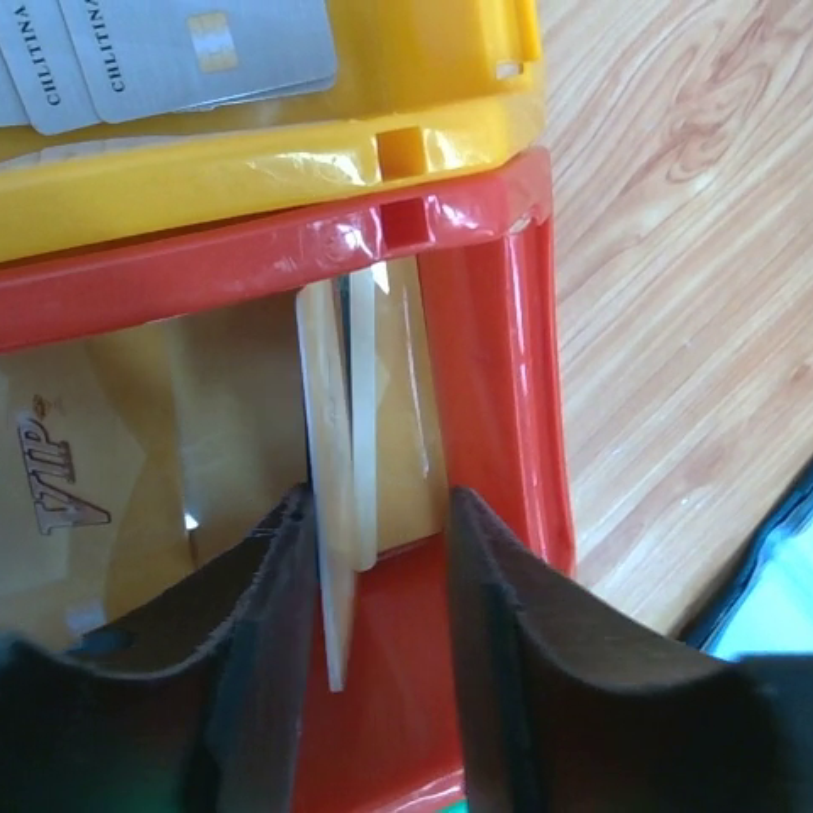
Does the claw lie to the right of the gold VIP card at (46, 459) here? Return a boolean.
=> True
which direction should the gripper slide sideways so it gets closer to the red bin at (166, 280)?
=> Left.
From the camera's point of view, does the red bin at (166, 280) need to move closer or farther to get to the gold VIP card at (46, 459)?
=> Farther.
